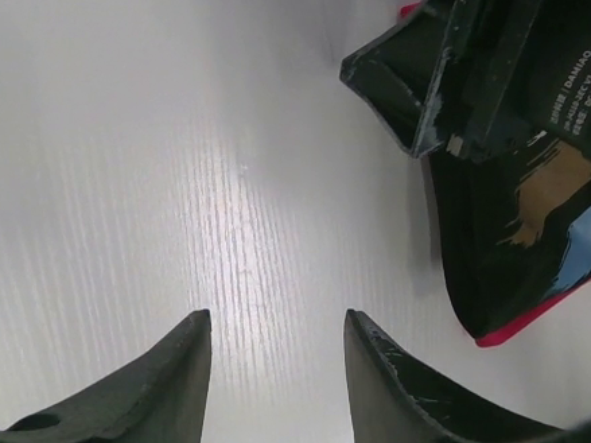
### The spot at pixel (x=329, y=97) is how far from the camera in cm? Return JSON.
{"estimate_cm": 30.2}

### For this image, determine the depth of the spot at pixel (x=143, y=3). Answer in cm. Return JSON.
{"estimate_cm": 24.7}

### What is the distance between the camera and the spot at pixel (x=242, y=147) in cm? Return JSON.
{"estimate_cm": 28.1}

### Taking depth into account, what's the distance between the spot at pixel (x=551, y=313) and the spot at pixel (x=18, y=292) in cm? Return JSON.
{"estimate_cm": 39.9}

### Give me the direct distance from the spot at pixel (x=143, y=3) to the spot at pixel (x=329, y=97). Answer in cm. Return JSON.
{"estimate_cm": 11.1}

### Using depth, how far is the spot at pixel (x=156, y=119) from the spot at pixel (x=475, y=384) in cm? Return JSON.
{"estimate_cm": 31.3}

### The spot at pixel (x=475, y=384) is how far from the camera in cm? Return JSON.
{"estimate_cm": 40.4}

